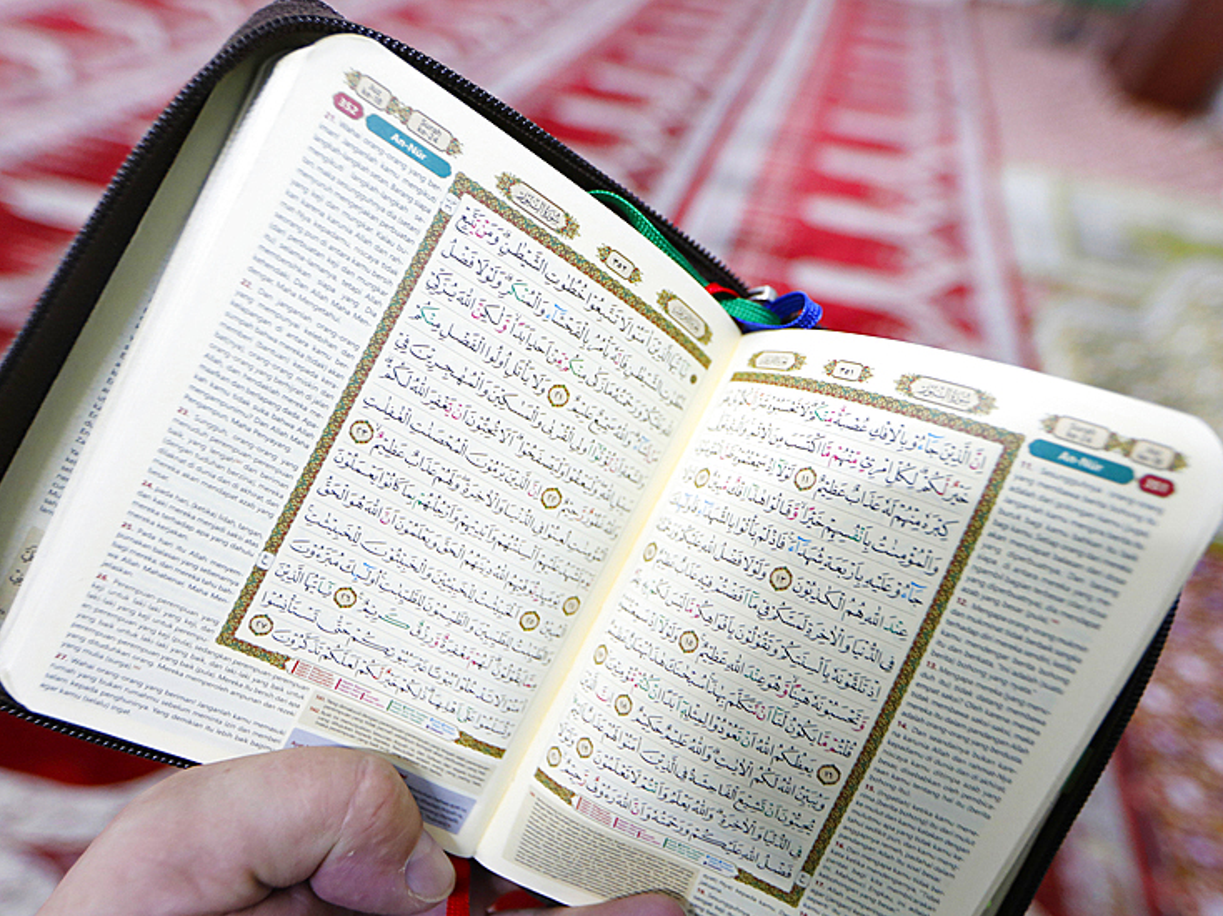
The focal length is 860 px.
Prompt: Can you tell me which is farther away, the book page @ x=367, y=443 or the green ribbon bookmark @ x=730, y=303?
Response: The green ribbon bookmark.

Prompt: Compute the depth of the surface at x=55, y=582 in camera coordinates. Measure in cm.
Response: 13.5 centimetres.

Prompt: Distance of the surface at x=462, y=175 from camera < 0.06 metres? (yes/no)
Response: No.

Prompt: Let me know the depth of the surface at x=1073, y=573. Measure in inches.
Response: 5.5 inches.

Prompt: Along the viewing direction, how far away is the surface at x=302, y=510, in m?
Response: 0.145 metres.

